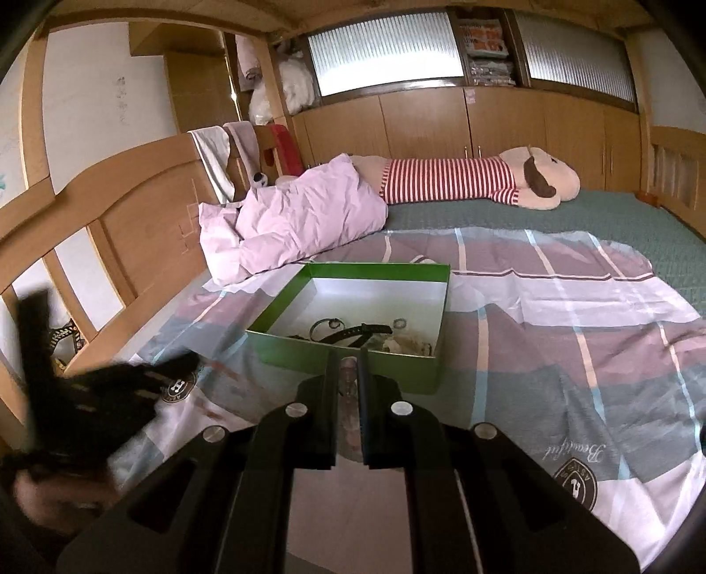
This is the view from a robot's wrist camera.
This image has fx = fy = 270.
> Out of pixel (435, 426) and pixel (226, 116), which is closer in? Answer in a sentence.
That would be pixel (435, 426).
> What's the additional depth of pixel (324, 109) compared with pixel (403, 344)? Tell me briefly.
73.0 centimetres behind.
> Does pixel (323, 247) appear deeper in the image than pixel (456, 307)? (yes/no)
Yes
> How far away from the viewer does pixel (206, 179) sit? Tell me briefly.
Depth: 74.8 centimetres.
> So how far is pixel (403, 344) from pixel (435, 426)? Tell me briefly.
Approximately 30.5 centimetres.
